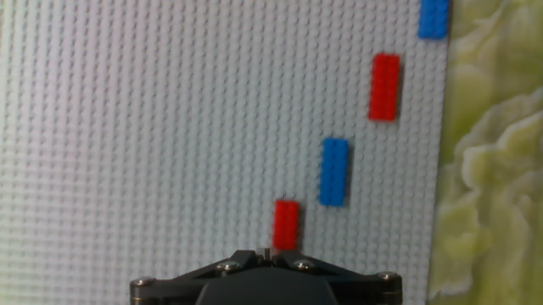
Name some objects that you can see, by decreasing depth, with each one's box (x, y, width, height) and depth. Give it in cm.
- red lego brick: [368, 53, 32, 68], 27.0 cm
- blue lego brick: [319, 138, 29, 69], 26.9 cm
- red lego brick: [272, 200, 27, 50], 26.7 cm
- gray lego baseplate: [0, 0, 447, 304], 26.6 cm

